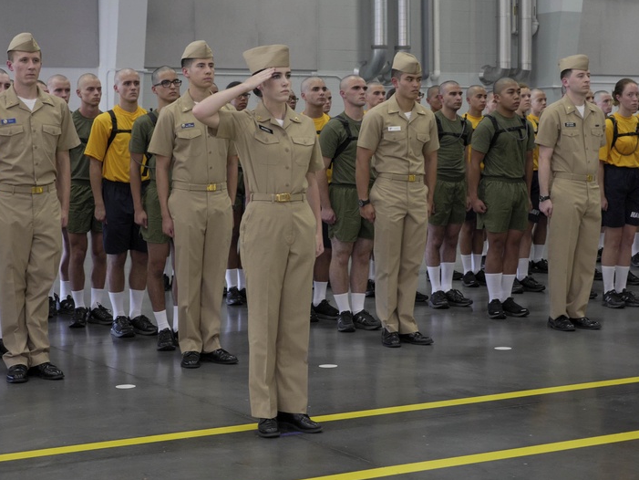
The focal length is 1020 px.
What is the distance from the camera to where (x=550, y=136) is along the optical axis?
23.5ft

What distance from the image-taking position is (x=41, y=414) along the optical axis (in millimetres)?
4991

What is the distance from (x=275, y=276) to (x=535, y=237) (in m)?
5.91

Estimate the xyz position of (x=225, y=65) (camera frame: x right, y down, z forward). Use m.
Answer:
(-1.29, -2.40, 14.01)

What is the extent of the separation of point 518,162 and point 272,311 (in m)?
3.77

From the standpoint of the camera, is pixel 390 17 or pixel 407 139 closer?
pixel 407 139

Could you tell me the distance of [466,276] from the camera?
945 cm

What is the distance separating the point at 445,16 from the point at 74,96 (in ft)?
19.2

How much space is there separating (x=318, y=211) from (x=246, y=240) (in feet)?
1.64

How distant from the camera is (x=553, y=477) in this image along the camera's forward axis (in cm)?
395

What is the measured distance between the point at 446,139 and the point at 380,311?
219cm

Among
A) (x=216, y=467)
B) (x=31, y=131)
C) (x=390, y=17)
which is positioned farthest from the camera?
(x=390, y=17)

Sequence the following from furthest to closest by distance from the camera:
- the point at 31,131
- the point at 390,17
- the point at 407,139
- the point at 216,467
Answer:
1. the point at 390,17
2. the point at 407,139
3. the point at 31,131
4. the point at 216,467

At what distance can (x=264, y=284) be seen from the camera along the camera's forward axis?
15.2ft

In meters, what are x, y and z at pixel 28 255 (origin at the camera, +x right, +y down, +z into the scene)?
(-1.64, 0.08, 5.75)

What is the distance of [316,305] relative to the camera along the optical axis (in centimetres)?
794

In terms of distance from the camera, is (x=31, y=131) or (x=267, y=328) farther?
(x=31, y=131)

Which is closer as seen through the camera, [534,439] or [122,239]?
[534,439]

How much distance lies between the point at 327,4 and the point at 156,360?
30.6 feet

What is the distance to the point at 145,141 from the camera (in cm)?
656

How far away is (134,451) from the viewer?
4.33 meters

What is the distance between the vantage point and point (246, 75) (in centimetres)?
1421

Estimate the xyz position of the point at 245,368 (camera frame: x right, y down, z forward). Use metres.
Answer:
(-0.44, 0.76, 6.09)
